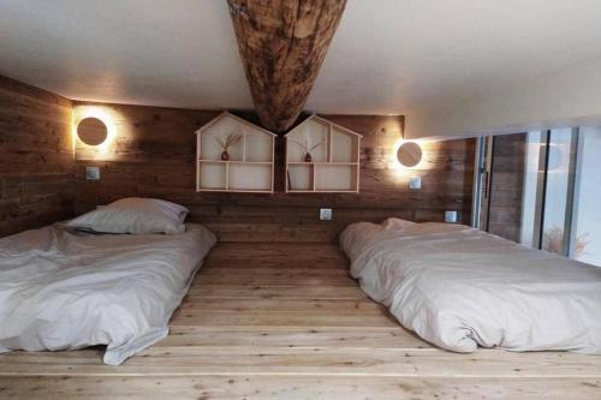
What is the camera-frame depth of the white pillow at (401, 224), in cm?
373.8
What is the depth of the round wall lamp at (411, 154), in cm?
408.2
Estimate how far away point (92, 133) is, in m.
3.689
